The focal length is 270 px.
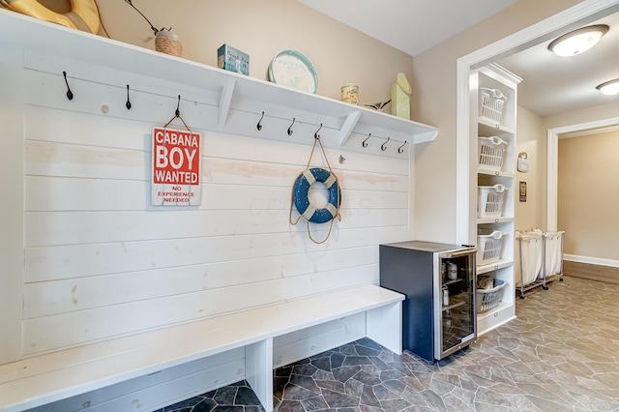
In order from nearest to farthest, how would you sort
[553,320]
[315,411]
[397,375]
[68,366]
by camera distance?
[68,366] → [315,411] → [397,375] → [553,320]

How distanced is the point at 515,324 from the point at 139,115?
337cm

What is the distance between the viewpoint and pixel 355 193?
7.13 feet

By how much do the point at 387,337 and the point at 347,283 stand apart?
0.49m

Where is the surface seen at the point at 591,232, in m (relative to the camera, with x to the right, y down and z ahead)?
(5.34, 0.50, 5.19)

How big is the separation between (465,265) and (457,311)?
36 cm

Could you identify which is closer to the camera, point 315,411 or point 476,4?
point 315,411

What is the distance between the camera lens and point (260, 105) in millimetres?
1725

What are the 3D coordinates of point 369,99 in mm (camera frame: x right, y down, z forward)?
(505, -894, 2291)

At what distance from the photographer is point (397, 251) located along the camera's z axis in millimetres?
2129

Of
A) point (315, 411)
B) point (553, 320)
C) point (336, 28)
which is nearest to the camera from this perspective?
point (315, 411)

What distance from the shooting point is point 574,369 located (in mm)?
1825

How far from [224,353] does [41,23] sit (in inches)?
69.2

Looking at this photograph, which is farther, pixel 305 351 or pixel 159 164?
pixel 305 351

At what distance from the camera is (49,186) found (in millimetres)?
1217

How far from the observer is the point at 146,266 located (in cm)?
141

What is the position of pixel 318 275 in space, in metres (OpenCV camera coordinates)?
(0.07, 0.50, 2.00)

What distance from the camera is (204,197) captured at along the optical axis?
1559 millimetres

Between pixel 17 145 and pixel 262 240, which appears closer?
pixel 17 145

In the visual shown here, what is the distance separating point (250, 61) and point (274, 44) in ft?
0.77

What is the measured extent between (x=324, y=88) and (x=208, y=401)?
7.00 ft

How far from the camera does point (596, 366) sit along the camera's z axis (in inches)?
73.5

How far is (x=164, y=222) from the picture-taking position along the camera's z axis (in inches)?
57.4
